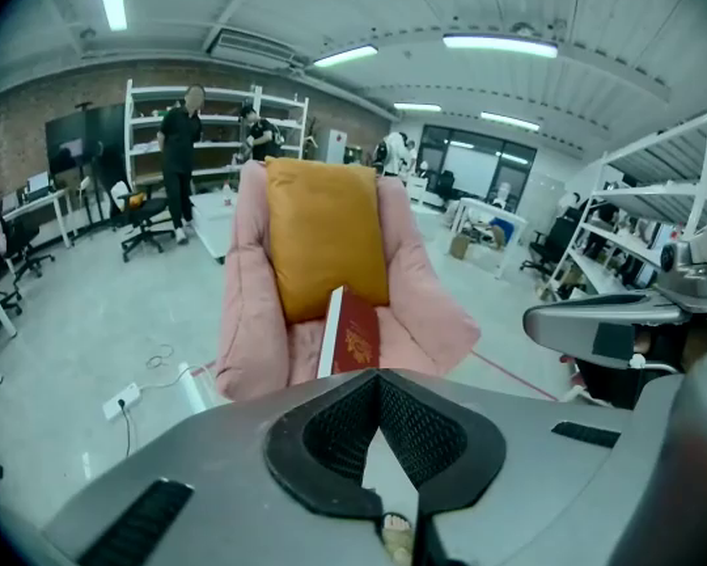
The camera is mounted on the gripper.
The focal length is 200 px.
Q1. depth of point (x=290, y=117)
a. 1.5 meters
b. 3.2 meters
A1. b. 3.2 meters

Q2. Depth reading at point (x=257, y=104)?
a. 2.4 meters
b. 9.6 meters
c. 19.0 meters
d. 4.9 meters
A2. a. 2.4 meters

Q3. quick q: point (x=413, y=134) under 3 meters from the cam?
a. No
b. Yes
A3. a. No

Q4. Could you figure out which of point (x=272, y=239) and point (x=496, y=152) is farther away?
a. point (x=496, y=152)
b. point (x=272, y=239)
A4. a. point (x=496, y=152)

Q5. What distance is point (x=321, y=357) from the camera at?
a. 0.2 meters
b. 0.4 meters
A5. b. 0.4 meters

Q6. Determine the distance from point (x=272, y=239) to point (x=257, y=104).
a. 3.7 meters
b. 1.5 meters
c. 2.3 meters
d. 0.9 meters
A6. a. 3.7 meters

Q7. how far point (x=496, y=152) from point (x=414, y=332)
a. 3.3 meters
b. 10.8 meters
c. 6.0 meters
A7. c. 6.0 meters

